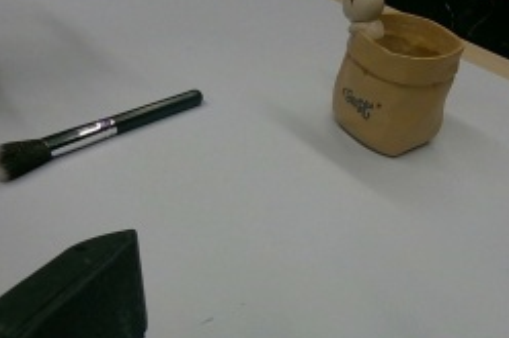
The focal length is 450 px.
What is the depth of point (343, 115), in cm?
33.2
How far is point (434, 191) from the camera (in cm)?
30.3
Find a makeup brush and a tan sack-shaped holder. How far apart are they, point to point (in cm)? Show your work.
Makeup brush: pixel (19, 156), depth ≈ 26.9 cm
Tan sack-shaped holder: pixel (397, 72), depth ≈ 28.0 cm
Offset in the image plane ≈ 23.8 cm
Depth offset = 28.0 - 26.9 = 1.1 cm
Distance = sqrt(offset in the image plane^2 + depth offset^2) = sqrt(23.8^2 + 1.1^2) = 23.8 cm
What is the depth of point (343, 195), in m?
0.290
